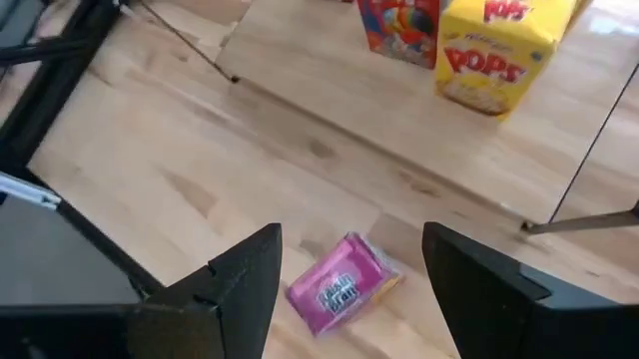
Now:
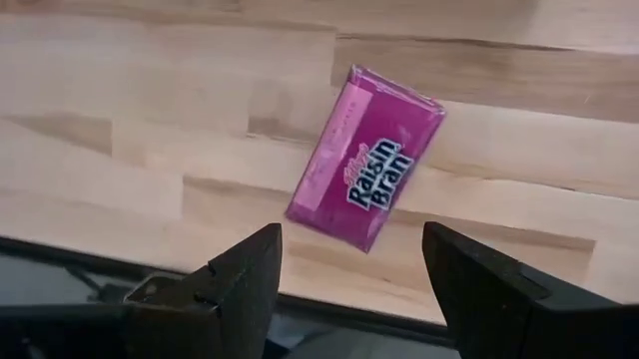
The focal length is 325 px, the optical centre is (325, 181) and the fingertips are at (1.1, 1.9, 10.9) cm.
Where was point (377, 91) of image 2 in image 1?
[356, 248]
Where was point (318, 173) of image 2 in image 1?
[309, 277]
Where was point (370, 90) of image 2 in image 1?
[352, 246]
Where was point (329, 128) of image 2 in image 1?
[326, 257]
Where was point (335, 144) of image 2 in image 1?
[324, 266]
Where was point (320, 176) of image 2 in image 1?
[309, 279]
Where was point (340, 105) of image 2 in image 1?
[336, 248]
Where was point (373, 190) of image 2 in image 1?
[331, 299]
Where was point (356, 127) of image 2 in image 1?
[337, 261]
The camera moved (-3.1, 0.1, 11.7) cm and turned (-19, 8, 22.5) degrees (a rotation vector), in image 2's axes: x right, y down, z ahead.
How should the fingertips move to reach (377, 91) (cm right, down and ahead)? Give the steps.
In image 1: (356, 248)
Lens distortion: small
Without the rotation = (356, 248) rotated by (19, -8, -22.5) degrees = (313, 134)
Shift in x = 313 − 377 = -64 px
Pixels from centre = 313 − 325 = -12 px
Depth = (focal length × move right − pixels from centre × move ahead) ÷ shift = (325 × (-3.1) − (-12) × 11.7) ÷ (-64) = (-1007.5 − (-140.4)) ÷ (-64) = -867.1 ÷ (-64) = 13.5 cm
Right of the camera = (x − centre x) × depth ÷ focal length = (377 − 325) × 13.5 ÷ 325 = 2.2 cm
Down from the camera = (y − centre y) × depth ÷ focal length = (91 − 181) × 13.5 ÷ 325 = -3.7 cm
Offset = (right, down, depth) − fingertips = (2.2, -3.7, 13.5) − (1.1, 1.9, 10.9) = (1.1, -5.6, 2.6) cm
If I closed now, would that point be between the fingertips? no
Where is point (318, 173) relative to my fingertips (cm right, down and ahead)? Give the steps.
In image 1: (309, 277)
Lens distortion: small
Without the rotation = (309, 277) rotated by (19, -8, -22.5) degrees = (282, 177)
Shift in x = 282 − 318 = -36 px
Pixels from centre = 282 − 325 = -43 px
Depth = (focal length × move right − pixels from centre × move ahead) ÷ shift = (325 × (-3.1) − (-43) × 11.7) ÷ (-36) = (-1007.5 − (-503.1)) ÷ (-36) = -504.4 ÷ (-36) = 14.0 cm
Right of the camera = (x − centre x) × depth ÷ focal length = (318 − 325) × 14.0 ÷ 325 = -0.3 cm
Down from the camera = (y − centre y) × depth ÷ focal length = (173 − 181) × 14.0 ÷ 325 = -0.3 cm
Offset = (right, down, depth) − fingertips = (-0.3, -0.3, 14.0) − (1.1, 1.9, 10.9) = (-1.4, -2.2, 3.1) cm
If I closed now, would that point be between the fingertips? no
